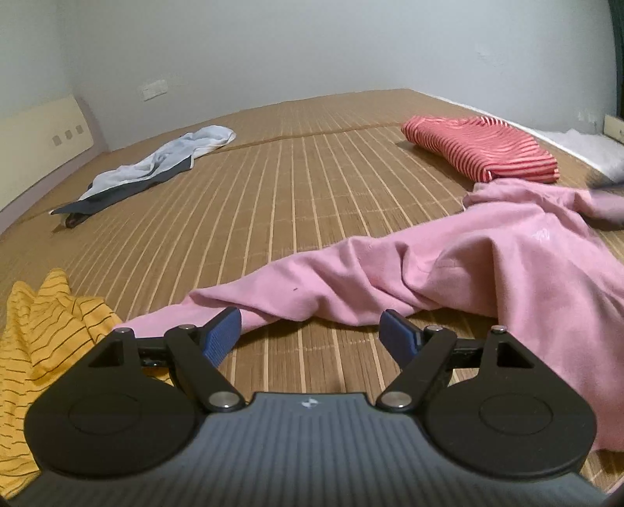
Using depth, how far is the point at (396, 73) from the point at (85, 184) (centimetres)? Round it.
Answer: roughly 169 centimeters
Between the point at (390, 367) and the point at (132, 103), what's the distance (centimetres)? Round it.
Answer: roughly 199 centimeters
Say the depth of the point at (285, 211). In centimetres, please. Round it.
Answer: roughly 40 centimeters
